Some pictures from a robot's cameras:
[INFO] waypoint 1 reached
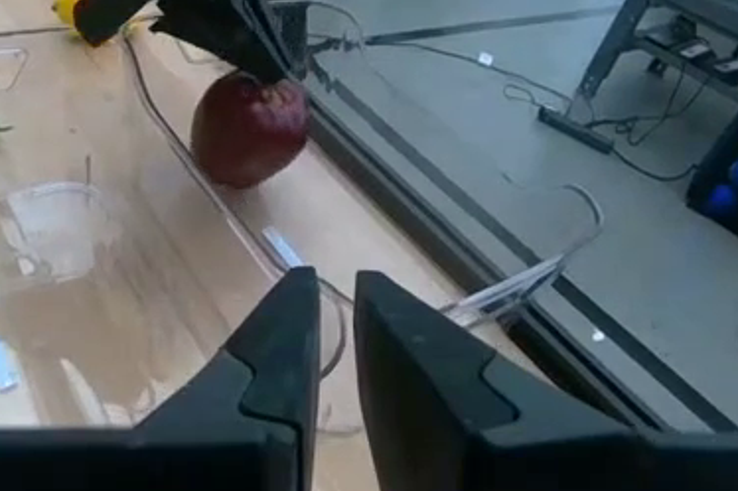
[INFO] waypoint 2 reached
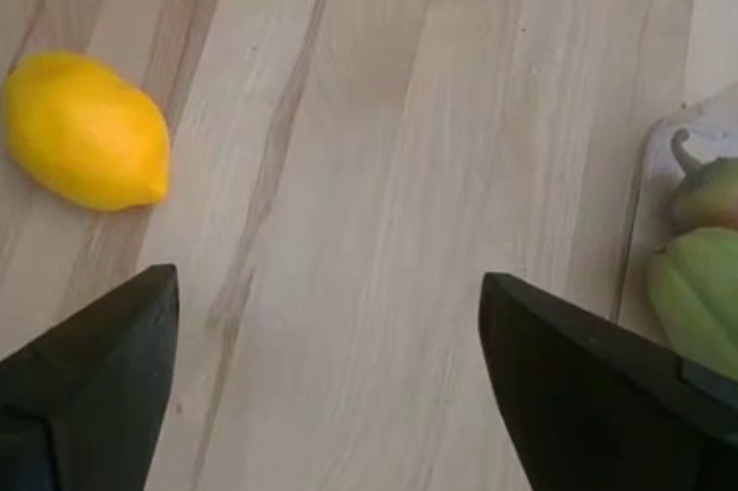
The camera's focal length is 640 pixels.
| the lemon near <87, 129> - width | 5.6 cm |
